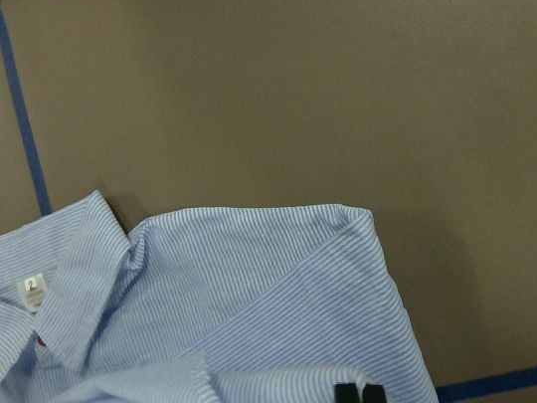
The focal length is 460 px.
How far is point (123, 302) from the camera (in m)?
0.308
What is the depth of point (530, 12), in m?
0.254
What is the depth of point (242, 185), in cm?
29.2
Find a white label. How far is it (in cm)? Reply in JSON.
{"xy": [32, 289], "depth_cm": 33.1}
